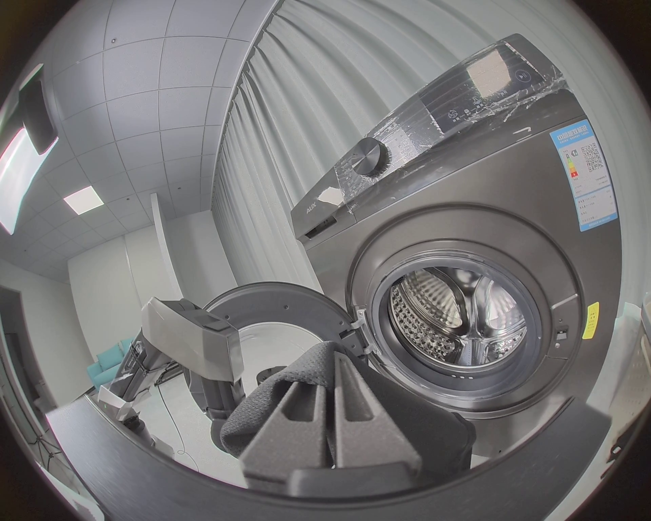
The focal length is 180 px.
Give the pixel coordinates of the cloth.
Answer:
(255,413)

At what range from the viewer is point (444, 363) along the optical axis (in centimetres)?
34.8

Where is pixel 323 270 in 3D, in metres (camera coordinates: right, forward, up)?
(-0.006, 0.454, -0.028)

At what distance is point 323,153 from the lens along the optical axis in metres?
0.956

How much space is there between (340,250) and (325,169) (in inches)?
30.81

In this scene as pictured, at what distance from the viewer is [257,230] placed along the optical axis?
1940 millimetres

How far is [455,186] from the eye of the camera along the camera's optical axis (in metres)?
0.178

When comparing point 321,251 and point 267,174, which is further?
point 267,174

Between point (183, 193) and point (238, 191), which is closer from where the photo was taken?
point (238, 191)

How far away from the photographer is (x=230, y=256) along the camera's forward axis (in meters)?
3.575

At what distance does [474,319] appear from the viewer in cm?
44.6

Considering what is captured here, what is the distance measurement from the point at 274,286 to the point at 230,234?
10.416 feet

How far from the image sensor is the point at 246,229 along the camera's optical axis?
2.228 meters

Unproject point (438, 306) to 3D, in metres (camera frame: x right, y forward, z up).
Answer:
(0.389, 0.537, -0.162)

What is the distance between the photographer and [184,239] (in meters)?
3.366

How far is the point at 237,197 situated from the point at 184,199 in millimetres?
1966

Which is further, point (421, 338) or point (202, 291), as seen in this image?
point (202, 291)

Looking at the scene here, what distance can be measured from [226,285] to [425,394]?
4152 millimetres
